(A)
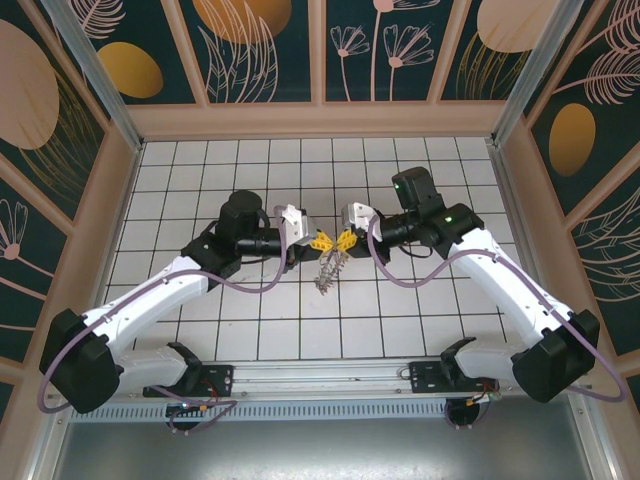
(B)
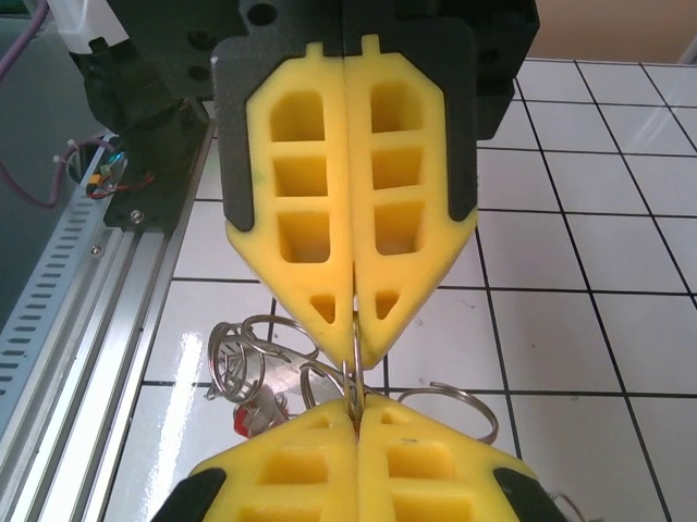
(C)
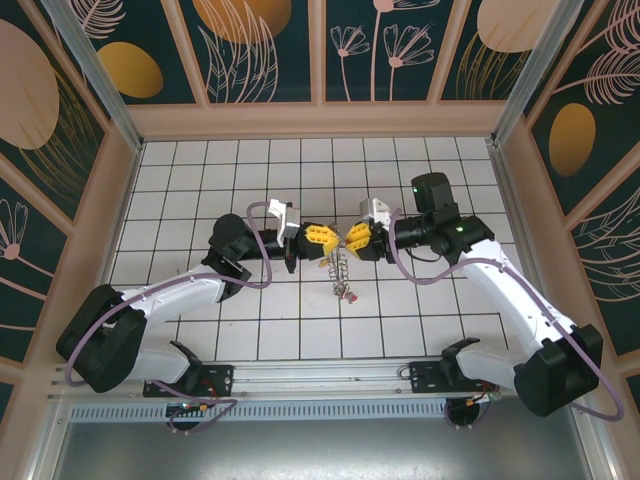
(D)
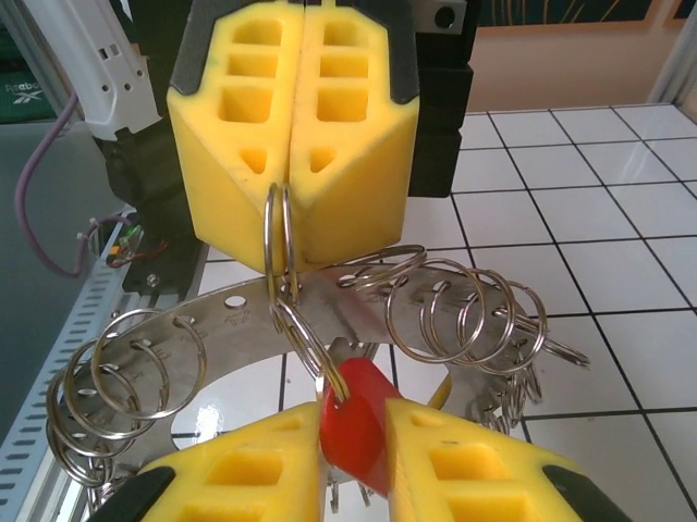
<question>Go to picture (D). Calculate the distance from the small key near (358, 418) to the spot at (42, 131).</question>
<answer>84.5 cm</answer>
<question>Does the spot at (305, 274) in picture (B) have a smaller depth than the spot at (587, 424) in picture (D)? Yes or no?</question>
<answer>yes</answer>
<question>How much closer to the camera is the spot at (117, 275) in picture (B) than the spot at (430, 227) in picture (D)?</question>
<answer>11.2 cm</answer>
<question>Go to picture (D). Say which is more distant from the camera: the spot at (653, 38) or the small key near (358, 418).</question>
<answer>the spot at (653, 38)</answer>
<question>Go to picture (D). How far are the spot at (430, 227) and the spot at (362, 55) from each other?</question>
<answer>43.3 cm</answer>
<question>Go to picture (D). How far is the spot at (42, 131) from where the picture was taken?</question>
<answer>70.8 cm</answer>
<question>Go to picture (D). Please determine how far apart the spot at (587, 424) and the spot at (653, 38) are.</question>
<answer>66.0 cm</answer>
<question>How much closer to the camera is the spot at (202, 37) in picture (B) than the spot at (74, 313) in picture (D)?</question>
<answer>34.0 cm</answer>
